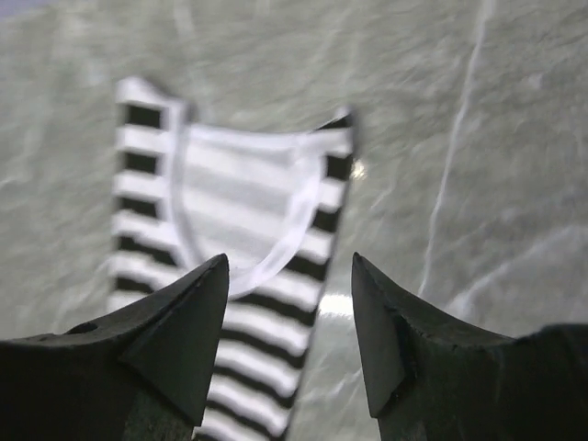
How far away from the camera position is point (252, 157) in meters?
0.277

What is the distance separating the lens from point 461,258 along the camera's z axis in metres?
0.237

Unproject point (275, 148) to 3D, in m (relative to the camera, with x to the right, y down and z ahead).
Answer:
(-0.020, -0.052, 0.269)

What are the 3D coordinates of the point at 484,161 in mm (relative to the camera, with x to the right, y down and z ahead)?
(114, -36, 223)

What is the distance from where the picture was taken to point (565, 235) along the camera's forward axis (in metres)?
0.215

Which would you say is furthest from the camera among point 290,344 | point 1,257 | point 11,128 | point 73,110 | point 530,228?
point 1,257

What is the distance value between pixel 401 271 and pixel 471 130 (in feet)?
0.337

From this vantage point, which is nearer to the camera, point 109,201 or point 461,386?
point 461,386

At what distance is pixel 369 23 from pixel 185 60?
5.73 inches

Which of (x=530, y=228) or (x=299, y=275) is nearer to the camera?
(x=530, y=228)

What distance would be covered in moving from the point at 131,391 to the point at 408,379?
51 mm

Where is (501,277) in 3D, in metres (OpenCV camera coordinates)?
(0.129, 0.038, 0.231)

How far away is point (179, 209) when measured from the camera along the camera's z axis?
308 millimetres

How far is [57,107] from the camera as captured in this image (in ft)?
1.112

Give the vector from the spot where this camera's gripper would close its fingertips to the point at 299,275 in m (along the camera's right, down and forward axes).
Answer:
(0.004, 0.025, 0.130)

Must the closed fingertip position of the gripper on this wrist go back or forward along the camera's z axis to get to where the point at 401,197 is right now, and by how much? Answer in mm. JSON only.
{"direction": "forward", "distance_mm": 95}

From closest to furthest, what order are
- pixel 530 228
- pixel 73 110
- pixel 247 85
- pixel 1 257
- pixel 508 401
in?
pixel 508 401 → pixel 530 228 → pixel 247 85 → pixel 73 110 → pixel 1 257

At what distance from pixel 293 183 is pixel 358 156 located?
5.2 centimetres

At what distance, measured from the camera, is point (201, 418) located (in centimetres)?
11.1

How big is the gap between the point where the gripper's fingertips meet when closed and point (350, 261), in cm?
12.2

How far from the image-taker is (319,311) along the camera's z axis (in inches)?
10.98

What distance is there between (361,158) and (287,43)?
97 millimetres

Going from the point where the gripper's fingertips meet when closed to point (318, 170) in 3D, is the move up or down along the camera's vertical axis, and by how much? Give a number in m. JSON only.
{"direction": "up", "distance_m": 0.053}

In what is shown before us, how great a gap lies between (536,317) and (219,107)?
266mm

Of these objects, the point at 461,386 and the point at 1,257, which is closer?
the point at 461,386

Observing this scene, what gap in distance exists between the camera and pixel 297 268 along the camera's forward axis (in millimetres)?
279

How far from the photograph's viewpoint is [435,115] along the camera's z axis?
22.9 centimetres
